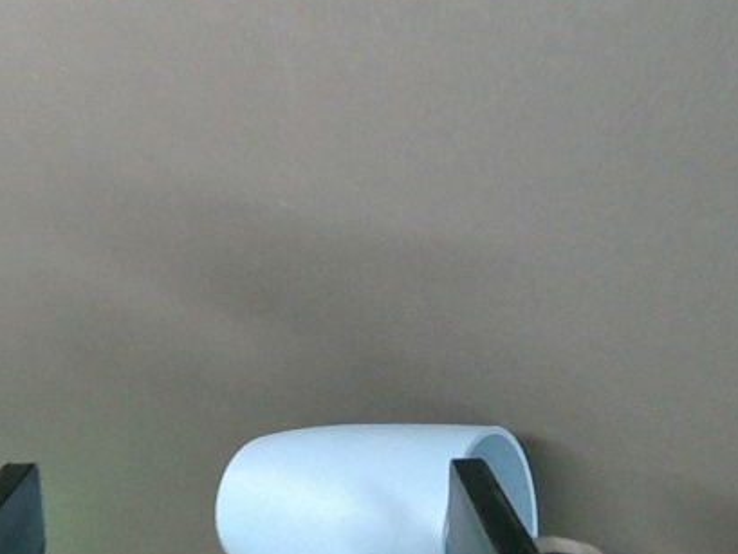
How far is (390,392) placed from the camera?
29.4 centimetres

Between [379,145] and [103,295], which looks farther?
[103,295]

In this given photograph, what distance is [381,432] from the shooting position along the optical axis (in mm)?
262

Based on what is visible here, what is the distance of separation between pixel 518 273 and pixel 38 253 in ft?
0.89

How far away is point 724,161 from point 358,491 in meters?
0.15

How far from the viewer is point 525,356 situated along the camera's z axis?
266 millimetres

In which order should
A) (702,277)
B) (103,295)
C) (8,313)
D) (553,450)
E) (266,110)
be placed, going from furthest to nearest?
(8,313) > (103,295) > (266,110) > (553,450) > (702,277)

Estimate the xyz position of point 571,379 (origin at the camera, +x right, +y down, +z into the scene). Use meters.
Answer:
(0.071, 0.036, 0.261)

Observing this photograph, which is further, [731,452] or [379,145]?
[379,145]

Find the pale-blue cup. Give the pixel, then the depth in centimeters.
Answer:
(332, 524), 22.5 centimeters

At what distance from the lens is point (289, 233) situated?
0.998 feet

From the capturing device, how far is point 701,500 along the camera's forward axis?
249 millimetres

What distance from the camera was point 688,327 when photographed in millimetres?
241

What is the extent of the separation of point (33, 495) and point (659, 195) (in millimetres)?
205

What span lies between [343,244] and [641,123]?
0.12 meters

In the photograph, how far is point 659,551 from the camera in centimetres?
25.7

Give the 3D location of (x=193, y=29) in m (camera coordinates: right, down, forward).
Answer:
(-0.081, -0.114, 0.310)

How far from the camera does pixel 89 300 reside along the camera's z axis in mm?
368
